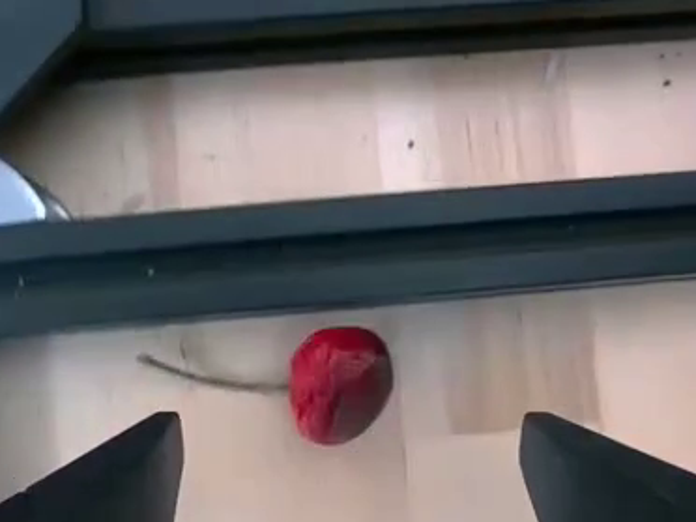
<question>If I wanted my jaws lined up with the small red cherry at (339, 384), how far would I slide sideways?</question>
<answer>left: 0.5 cm</answer>
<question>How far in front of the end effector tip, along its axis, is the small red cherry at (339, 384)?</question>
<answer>about 1.6 cm</answer>
